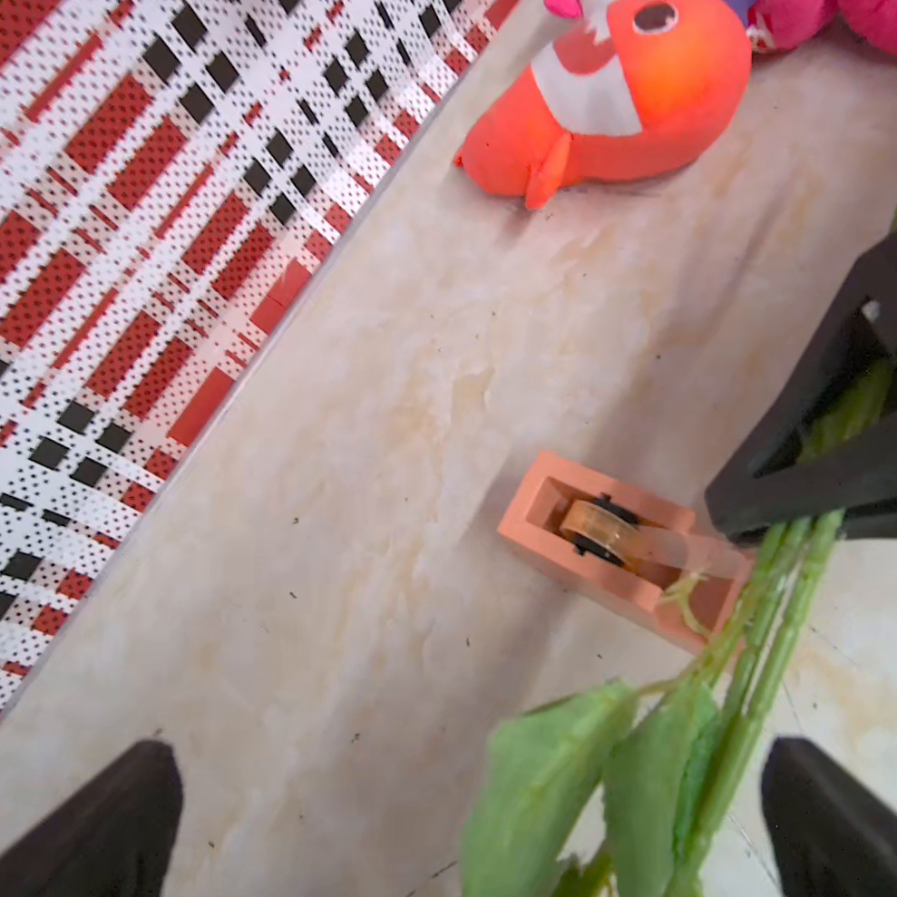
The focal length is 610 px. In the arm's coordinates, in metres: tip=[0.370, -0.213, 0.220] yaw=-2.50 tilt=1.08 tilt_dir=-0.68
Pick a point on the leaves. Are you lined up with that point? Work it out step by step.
Leaves: at (536, 792)
Going straight down, the gripper lands at: (550, 787)
Error right in the image ~ -0.003 m
Error up in the image ~ -0.002 m
Image right, in the arm's axes = (cos(yaw), sin(yaw)) = (cos(-2.50), sin(-2.50)) = (-0.801, -0.598)
Image up, in the arm's axes = (-sin(yaw), cos(yaw)) = (0.598, -0.801)
Move = error right * image right + error up * image up = -0.003 * (-0.801, -0.598) + (-0.002) * (0.598, -0.801) = (0.001, 0.003) m
New position = tip + move = (0.370, -0.213) + (0.001, 0.003) = (0.371, -0.210) m
Length of the move = sqrt(0.001**2 + 0.003**2) = 0.003 m
Lined up (within 0.02 m)? 0.003 < 0.02, so yes
